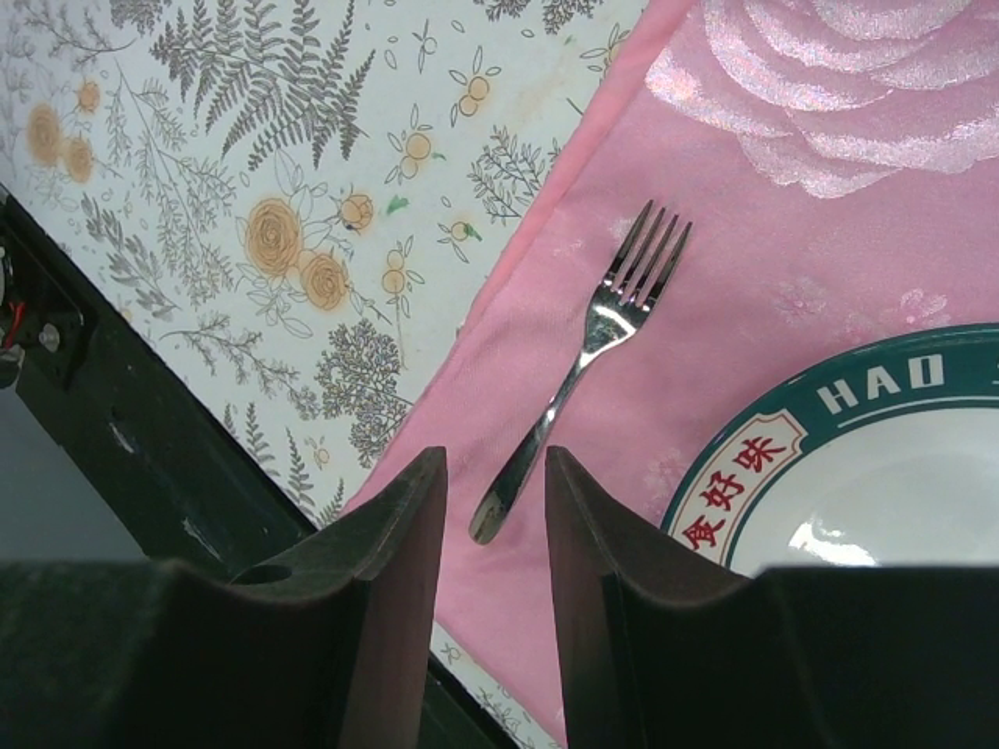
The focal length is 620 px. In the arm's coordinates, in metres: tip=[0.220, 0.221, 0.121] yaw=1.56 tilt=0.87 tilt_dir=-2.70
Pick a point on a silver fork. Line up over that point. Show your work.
Silver fork: at (622, 303)
Where the gripper would land: (618, 403)
Error right in the picture: about 0.002 m
Error up in the picture: about 0.039 m
Picture right, in the arm's axes = (cos(yaw), sin(yaw)) = (cos(1.56), sin(1.56)) = (0.011, 1.000)
Picture up, in the arm's axes = (-sin(yaw), cos(yaw)) = (-1.000, 0.011)
Move = error right * picture right + error up * picture up = 0.002 * (0.011, 1.000) + 0.039 * (-1.000, 0.011) = (-0.039, 0.002) m
New position = tip + move = (0.220, 0.221) + (-0.039, 0.002) = (0.181, 0.223) m
Distance to move = sqrt((-0.039)^2 + 0.002^2) = 0.039 m
Lined up before the move (within 0.02 m)? 0.039 >= 0.02, so no
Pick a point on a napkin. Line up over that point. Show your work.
Napkin: at (820, 136)
Where the gripper would land: (618, 403)
Error right in the picture: about 0.066 m
Error up in the picture: about 0.093 m
Picture right, in the arm's axes = (cos(yaw), sin(yaw)) = (cos(1.56), sin(1.56)) = (0.011, 1.000)
Picture up, in the arm's axes = (-sin(yaw), cos(yaw)) = (-1.000, 0.011)
Move = error right * picture right + error up * picture up = 0.066 * (0.011, 1.000) + 0.093 * (-1.000, 0.011) = (-0.092, 0.067) m
New position = tip + move = (0.220, 0.221) + (-0.092, 0.067) = (0.128, 0.288) m
Distance to move = sqrt((-0.092)^2 + 0.067^2) = 0.114 m
Lined up before the move (within 0.02 m)? 0.114 >= 0.02, so no
